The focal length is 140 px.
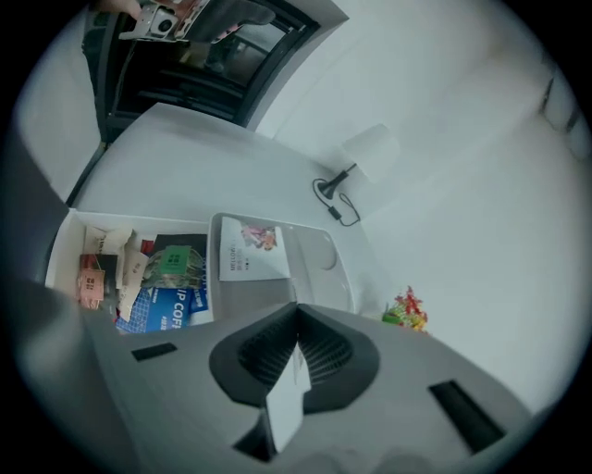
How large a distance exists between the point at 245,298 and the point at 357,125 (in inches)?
35.16

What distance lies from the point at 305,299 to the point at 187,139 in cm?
50.2

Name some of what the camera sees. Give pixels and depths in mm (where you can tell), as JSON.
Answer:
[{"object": "thin white packet", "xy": [285, 408]}, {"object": "printed packet", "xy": [252, 249], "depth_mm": 186}]

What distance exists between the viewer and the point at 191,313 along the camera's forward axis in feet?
0.458

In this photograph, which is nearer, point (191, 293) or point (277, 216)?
point (191, 293)

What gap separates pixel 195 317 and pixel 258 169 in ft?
1.373

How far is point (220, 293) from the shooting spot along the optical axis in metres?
0.136

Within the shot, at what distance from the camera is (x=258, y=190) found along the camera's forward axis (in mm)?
374

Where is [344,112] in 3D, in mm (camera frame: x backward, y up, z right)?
(-533, 599, 233)

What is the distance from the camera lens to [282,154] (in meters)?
0.573

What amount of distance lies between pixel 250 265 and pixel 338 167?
91.0 centimetres

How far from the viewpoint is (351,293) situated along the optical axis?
26.9 cm

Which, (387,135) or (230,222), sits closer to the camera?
(230,222)

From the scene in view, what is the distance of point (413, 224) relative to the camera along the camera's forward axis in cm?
55.9

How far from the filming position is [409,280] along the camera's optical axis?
633 mm

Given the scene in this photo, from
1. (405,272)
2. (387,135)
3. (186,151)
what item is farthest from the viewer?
(405,272)

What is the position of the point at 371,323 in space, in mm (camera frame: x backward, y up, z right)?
(-65, -50, 42)

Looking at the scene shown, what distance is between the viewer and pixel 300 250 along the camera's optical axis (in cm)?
24.1
